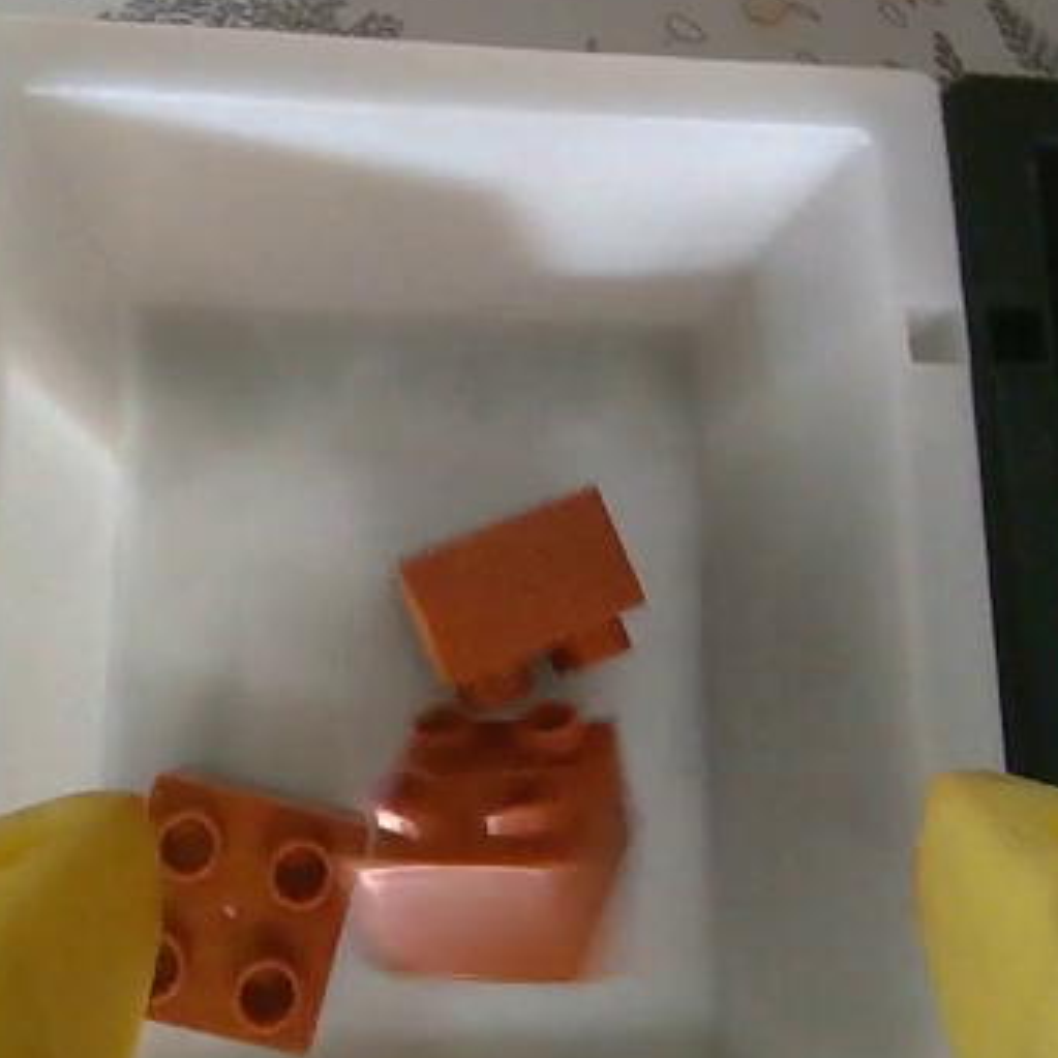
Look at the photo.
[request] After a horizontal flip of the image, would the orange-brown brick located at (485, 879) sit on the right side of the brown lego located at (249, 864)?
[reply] No
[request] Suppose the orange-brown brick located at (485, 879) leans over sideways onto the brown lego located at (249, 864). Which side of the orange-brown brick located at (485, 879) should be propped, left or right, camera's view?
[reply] Left
